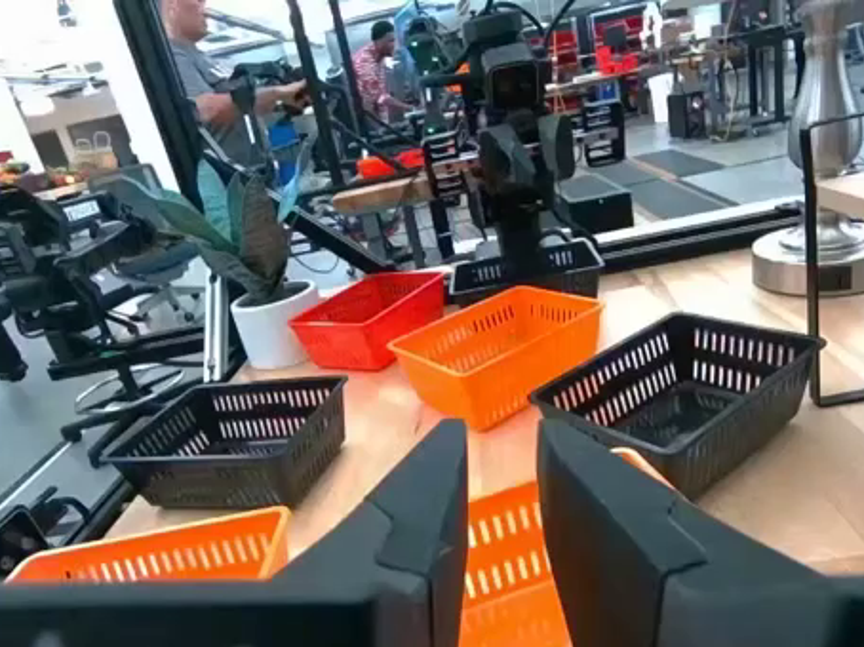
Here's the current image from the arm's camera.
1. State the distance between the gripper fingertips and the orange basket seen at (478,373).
Looks like 352 millimeters.
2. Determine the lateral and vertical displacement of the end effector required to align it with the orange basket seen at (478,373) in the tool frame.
Move the gripper 7 millimeters to the right and 127 millimeters down.
